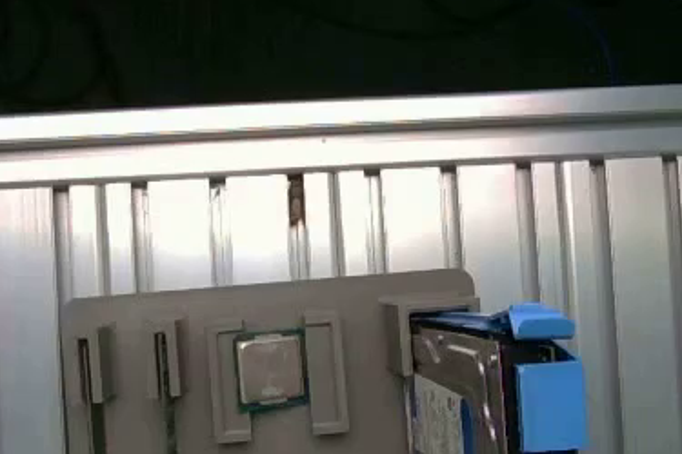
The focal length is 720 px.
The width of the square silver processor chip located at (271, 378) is 31 millimetres.
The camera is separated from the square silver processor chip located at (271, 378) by 354 millimetres.
